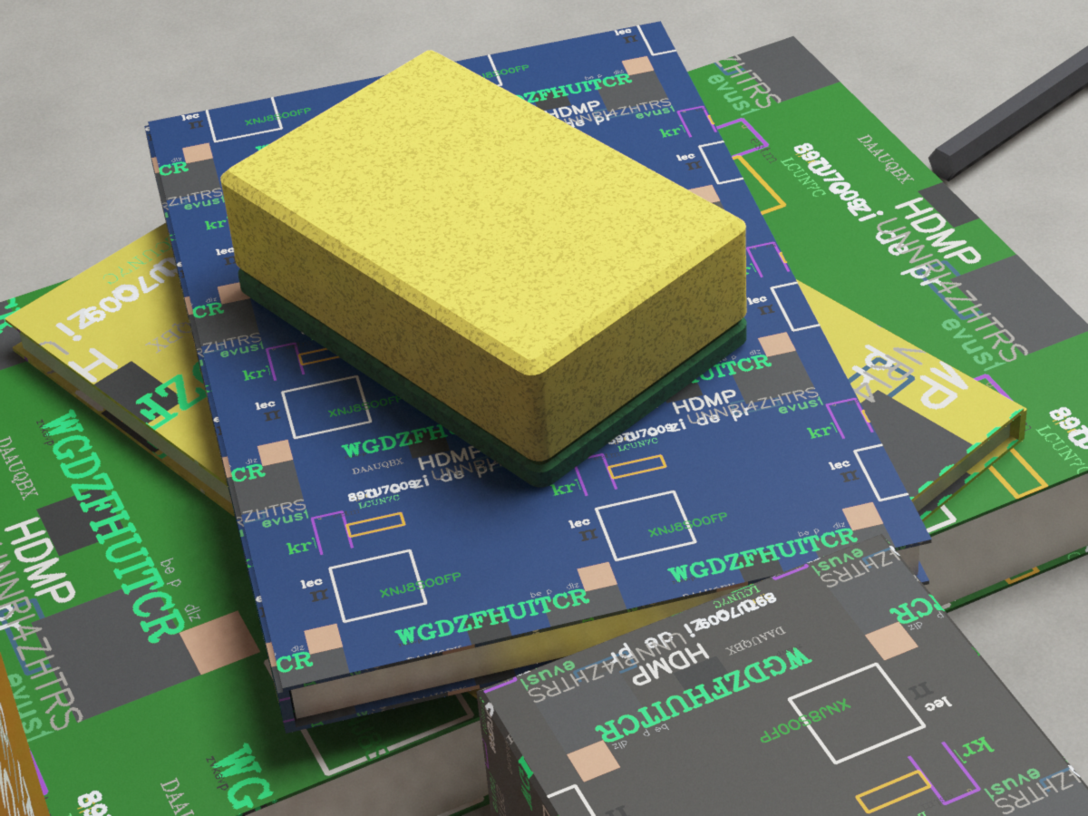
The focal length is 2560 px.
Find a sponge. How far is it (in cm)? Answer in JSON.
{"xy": [489, 263], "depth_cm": 49.3}
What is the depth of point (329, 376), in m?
0.520
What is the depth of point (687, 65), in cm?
67.4
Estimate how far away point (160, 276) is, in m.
0.566
